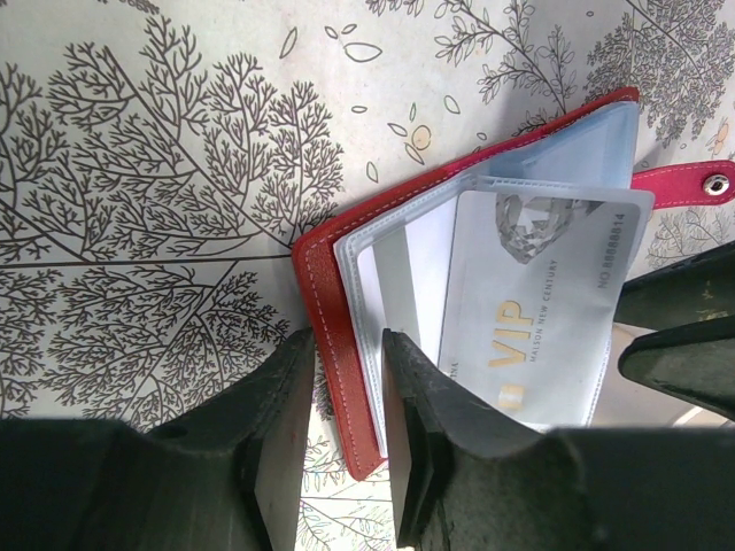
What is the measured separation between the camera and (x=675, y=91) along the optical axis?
0.221 m

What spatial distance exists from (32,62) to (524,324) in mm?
151

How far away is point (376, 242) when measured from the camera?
0.463 feet

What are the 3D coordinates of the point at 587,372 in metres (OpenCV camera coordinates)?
(0.075, 0.033, 0.169)

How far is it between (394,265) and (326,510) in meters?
0.106

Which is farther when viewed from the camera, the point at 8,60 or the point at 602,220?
the point at 602,220

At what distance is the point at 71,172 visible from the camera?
0.323 ft

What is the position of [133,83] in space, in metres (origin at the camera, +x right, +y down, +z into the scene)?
(-0.048, -0.039, 0.099)

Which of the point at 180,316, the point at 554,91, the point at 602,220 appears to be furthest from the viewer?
the point at 554,91

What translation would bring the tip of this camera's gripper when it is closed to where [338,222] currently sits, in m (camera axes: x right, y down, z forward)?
(-0.003, -0.035, -0.012)

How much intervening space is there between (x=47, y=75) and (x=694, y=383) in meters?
0.172

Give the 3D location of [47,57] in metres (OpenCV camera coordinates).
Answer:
(-0.059, -0.040, 0.089)

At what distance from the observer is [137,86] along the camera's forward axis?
0.100m

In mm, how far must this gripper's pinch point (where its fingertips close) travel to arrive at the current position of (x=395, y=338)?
21

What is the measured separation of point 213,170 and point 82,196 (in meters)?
0.028

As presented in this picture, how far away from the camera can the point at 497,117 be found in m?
0.162

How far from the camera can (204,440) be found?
2.67 inches

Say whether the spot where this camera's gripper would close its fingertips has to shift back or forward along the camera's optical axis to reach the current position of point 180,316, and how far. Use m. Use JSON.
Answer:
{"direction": "back", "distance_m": 0.025}

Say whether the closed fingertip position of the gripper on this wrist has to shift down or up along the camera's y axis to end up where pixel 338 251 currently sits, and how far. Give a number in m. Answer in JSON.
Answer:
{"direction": "up", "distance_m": 0.027}

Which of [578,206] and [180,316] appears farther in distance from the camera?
[578,206]

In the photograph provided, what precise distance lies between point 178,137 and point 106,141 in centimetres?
1.5

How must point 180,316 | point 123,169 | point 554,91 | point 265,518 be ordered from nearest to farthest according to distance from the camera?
point 265,518, point 123,169, point 180,316, point 554,91

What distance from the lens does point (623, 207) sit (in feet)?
0.474

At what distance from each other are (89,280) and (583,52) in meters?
0.173

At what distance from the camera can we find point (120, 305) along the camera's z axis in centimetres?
11.4

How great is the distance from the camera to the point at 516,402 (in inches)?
7.15

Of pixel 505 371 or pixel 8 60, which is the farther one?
pixel 505 371
